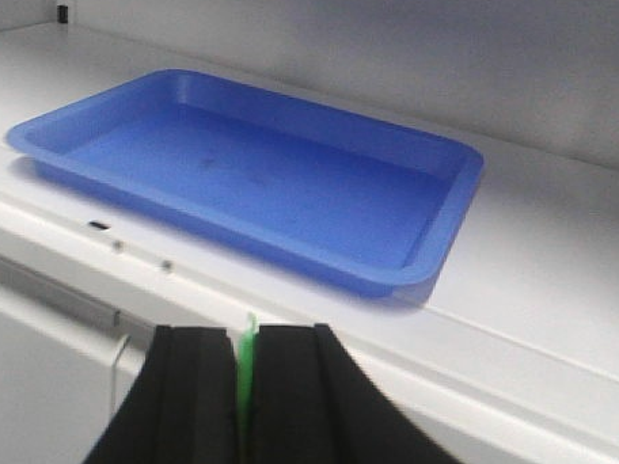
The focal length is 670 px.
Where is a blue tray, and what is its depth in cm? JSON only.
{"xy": [255, 170], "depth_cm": 56.0}
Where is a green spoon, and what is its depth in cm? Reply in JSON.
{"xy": [247, 369], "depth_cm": 10.3}
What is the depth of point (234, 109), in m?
0.662
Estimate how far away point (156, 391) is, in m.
0.095
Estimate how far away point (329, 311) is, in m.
0.401
